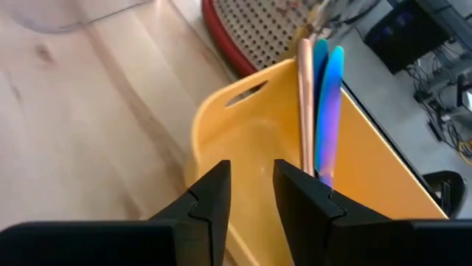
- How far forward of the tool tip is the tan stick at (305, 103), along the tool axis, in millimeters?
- 86 mm in the pointing direction.
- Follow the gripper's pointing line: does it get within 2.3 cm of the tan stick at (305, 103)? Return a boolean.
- False
